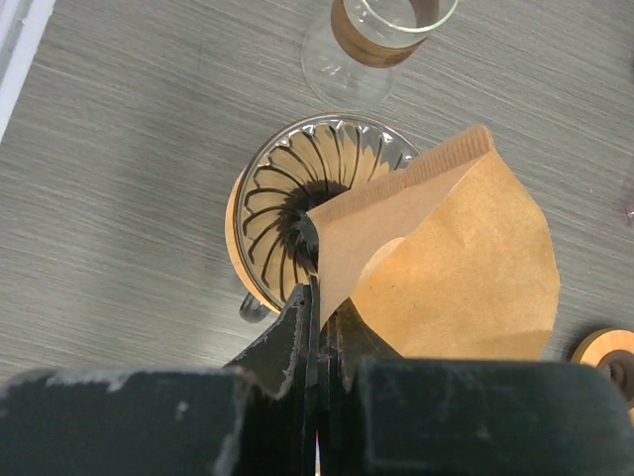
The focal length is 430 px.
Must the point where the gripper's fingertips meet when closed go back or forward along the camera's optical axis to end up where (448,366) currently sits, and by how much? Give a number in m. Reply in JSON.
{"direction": "back", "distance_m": 0.115}

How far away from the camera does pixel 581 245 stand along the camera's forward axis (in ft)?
1.416

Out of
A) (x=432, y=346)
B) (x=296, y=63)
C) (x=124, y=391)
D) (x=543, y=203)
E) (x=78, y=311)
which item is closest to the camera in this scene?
(x=124, y=391)

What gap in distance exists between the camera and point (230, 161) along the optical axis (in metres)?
0.365

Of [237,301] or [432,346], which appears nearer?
[432,346]

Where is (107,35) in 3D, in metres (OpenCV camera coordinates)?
(-0.169, -0.164, 0.349)

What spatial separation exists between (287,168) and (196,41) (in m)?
0.207

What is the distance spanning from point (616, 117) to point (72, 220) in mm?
536

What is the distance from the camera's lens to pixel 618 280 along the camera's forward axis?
43.9 cm

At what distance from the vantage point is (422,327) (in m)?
0.146

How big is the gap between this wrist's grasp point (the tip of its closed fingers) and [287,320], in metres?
0.045

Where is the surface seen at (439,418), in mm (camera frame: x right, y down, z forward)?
(9, 13, 31)

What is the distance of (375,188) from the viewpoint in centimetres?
15.0

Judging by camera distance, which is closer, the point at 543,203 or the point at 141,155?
the point at 141,155

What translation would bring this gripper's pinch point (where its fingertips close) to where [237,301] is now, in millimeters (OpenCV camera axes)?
(-68, 35, 213)

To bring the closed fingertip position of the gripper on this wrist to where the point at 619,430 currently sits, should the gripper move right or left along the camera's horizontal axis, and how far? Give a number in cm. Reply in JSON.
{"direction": "right", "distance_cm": 2.1}

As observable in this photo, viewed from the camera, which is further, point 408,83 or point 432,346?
point 408,83

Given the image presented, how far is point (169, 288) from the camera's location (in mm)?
352

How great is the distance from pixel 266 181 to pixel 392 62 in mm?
153

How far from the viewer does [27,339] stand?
0.331 m

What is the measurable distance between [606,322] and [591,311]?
22 mm

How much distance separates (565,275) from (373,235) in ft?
1.242

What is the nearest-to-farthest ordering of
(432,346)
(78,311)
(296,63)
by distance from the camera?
(432,346) < (78,311) < (296,63)

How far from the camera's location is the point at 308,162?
22.8cm

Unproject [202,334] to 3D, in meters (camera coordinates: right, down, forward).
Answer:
(-0.094, 0.080, 0.356)

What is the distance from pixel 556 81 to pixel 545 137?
0.198ft

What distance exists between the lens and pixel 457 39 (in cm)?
41.0
